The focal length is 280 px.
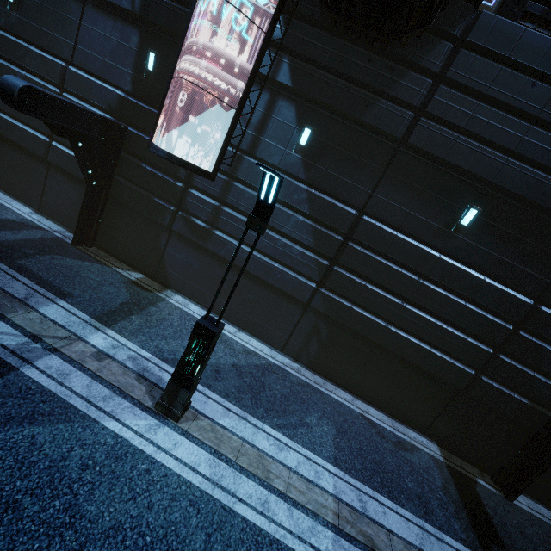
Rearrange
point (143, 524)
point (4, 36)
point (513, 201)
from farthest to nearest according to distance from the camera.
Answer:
point (4, 36)
point (513, 201)
point (143, 524)

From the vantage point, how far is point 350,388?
10469mm

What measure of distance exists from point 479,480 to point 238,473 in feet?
29.1

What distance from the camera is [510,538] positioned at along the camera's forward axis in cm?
762

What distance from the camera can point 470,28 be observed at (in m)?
7.46

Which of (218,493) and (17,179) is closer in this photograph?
(218,493)

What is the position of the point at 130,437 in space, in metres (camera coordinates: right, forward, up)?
(-2.85, 5.41, -3.19)

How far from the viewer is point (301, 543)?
514 centimetres

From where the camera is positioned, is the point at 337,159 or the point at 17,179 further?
the point at 17,179

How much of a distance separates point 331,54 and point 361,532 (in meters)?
12.3

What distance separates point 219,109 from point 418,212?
7468 mm

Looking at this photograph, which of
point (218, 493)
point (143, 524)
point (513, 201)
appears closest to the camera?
point (143, 524)

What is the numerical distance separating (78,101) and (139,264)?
6426 millimetres

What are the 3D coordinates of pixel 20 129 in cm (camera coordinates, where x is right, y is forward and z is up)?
(-1025, 1106, 586)

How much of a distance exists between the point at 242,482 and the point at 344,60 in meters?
11.3

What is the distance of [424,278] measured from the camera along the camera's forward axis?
29.9 feet

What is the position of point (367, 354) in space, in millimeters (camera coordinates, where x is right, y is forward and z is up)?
(3349, 10062, -2877)

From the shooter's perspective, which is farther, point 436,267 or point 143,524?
point 436,267

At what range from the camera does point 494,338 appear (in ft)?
29.0

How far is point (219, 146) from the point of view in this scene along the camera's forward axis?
31.1ft

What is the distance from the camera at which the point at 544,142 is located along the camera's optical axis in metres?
7.57

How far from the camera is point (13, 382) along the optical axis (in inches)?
210

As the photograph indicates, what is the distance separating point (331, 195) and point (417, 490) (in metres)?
9.11
